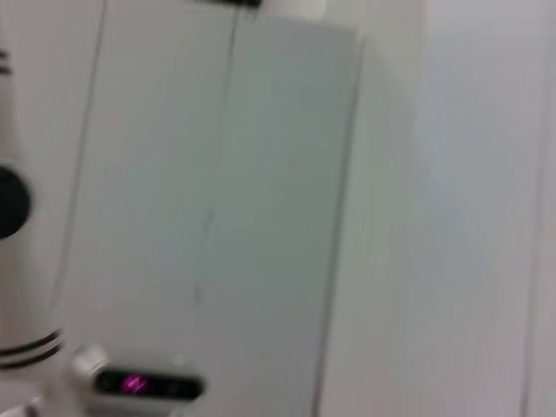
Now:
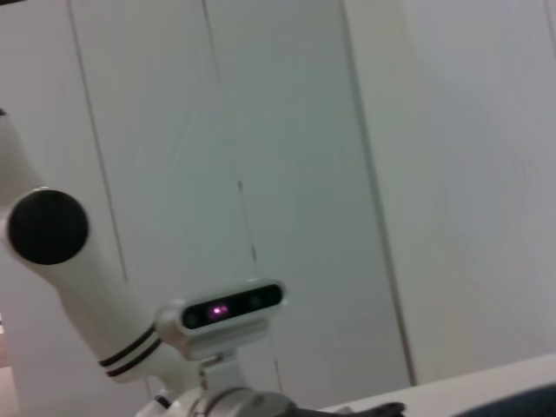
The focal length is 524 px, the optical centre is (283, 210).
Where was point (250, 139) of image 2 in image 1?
[231, 183]
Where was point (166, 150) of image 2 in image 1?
[147, 167]
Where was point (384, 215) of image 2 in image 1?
[335, 295]
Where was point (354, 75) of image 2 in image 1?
[346, 157]
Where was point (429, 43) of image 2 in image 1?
[426, 150]
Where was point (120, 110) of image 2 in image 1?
[116, 115]
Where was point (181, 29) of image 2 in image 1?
[201, 61]
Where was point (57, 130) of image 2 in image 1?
[47, 113]
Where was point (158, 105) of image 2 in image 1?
[155, 122]
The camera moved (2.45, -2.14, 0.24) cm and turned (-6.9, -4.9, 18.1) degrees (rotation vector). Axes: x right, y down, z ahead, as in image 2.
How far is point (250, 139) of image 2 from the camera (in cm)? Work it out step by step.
Same point in image 1: (231, 183)
Lens distortion: small
With the camera's turn undone = (231, 183) rotated by (6.9, 4.9, -18.1) degrees = (259, 131)
Disparity in x = 259 - 250 = 9 px, too small to triangulate
Depth by eye ≈ 142.2 cm
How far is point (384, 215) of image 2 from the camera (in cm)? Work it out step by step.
Same point in image 1: (335, 295)
Lens distortion: small
With the camera's turn undone = (335, 295) rotated by (6.9, 4.9, -18.1) degrees = (393, 206)
Disparity in x = 393 - 384 = 9 px, too small to triangulate
Depth by eye ≈ 139.6 cm
